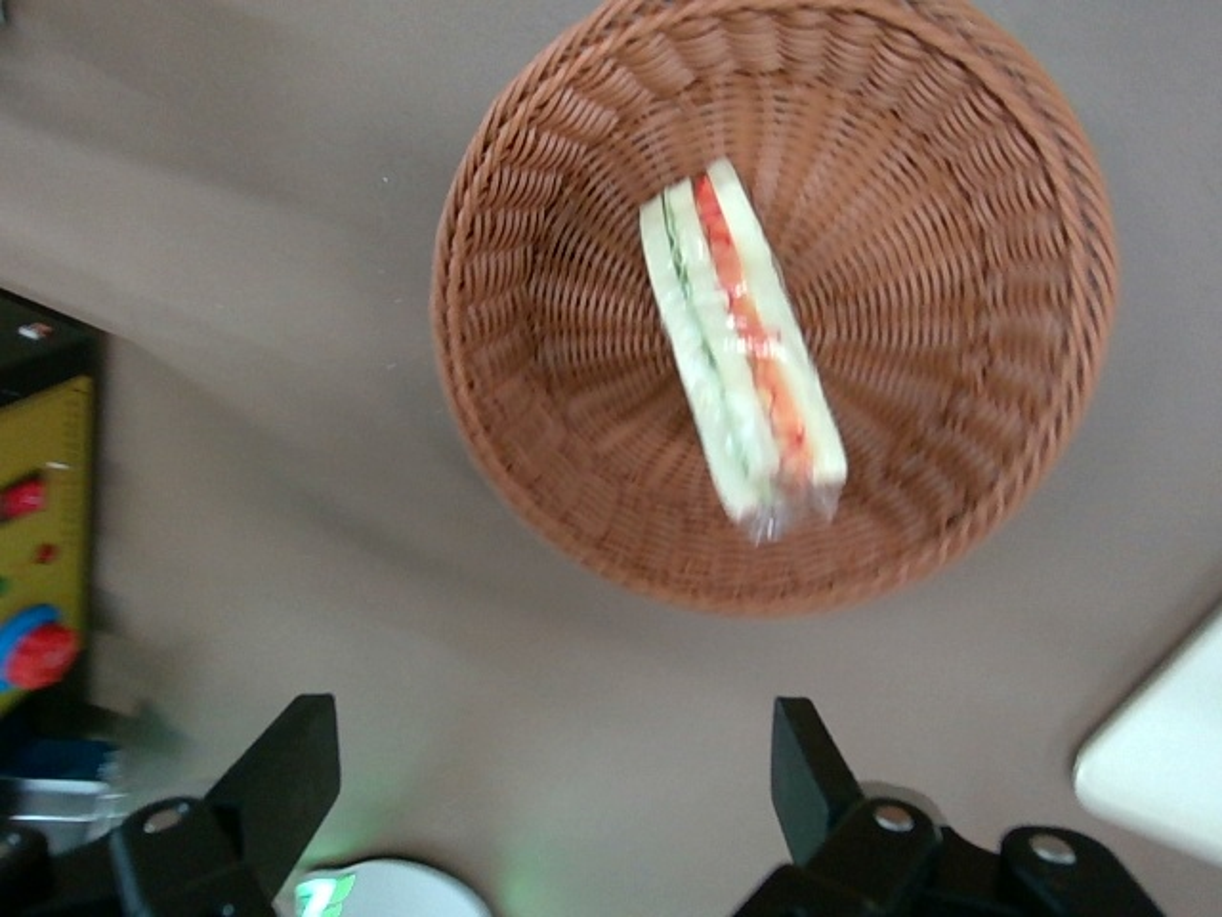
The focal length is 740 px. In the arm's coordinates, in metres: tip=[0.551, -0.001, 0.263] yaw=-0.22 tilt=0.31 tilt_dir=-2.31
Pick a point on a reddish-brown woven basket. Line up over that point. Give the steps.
Reddish-brown woven basket: at (919, 170)
Spot straight below the gripper: (663, 372)
Offset right in the picture ≈ 0.114 m
Offset up in the picture ≈ 0.097 m
Picture right, in the arm's axes = (cos(yaw), sin(yaw)) = (cos(-0.22), sin(-0.22)) = (0.976, -0.218)
Picture up, in the arm's axes = (-sin(yaw), cos(yaw)) = (0.218, 0.976)
Move = offset right · picture right + offset up · picture up = 0.114 · (0.976, -0.218) + 0.097 · (0.218, 0.976) = (0.132, 0.070) m
Target = tip + move = (0.551, -0.001) + (0.132, 0.070) = (0.683, 0.069) m
Length of the move = √(0.132² + 0.070²) = 0.149 m
Lined up before moving (within 0.02 m)? 0.149 ≥ 0.02, so no
